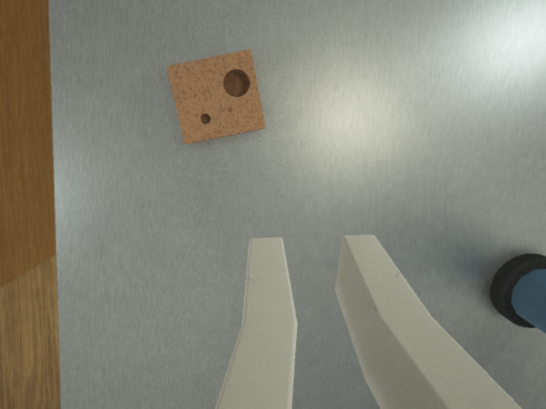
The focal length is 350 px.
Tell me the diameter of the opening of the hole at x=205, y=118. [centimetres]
roughly 1.1 cm
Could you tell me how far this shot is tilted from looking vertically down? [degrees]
roughly 12°
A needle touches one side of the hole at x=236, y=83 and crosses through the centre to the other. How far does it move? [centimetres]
roughly 2.7 cm
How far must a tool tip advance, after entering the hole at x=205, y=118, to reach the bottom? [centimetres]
roughly 0.9 cm
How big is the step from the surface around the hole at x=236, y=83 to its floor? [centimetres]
roughly 1.9 cm
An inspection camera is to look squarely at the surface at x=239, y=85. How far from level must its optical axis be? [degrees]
roughly 90°
